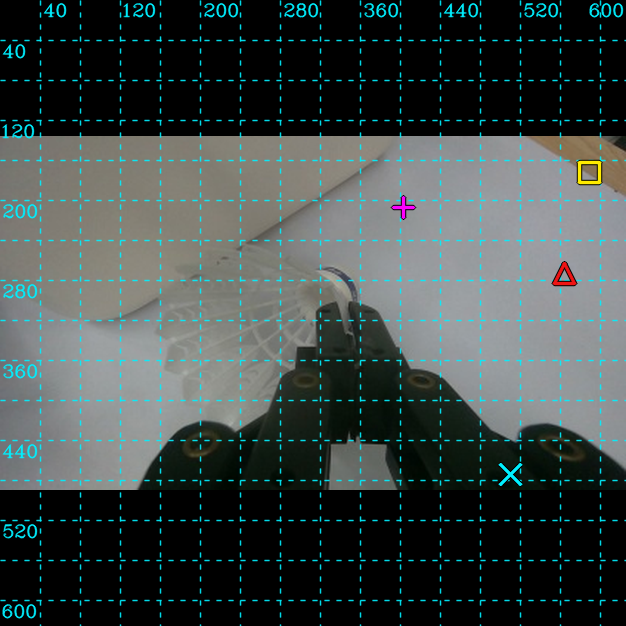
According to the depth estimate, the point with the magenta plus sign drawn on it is 22 cm from the camera.
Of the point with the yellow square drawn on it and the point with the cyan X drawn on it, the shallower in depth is the point with the cyan X drawn on it.
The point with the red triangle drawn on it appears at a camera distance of 21 cm.
